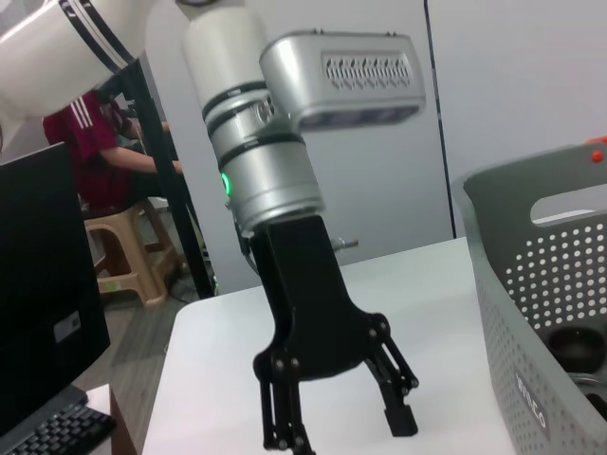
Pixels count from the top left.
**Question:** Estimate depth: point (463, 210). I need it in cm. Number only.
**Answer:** 40.4

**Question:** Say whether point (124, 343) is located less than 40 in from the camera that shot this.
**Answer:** no

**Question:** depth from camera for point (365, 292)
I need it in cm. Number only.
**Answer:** 71.0

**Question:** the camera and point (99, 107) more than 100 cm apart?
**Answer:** yes

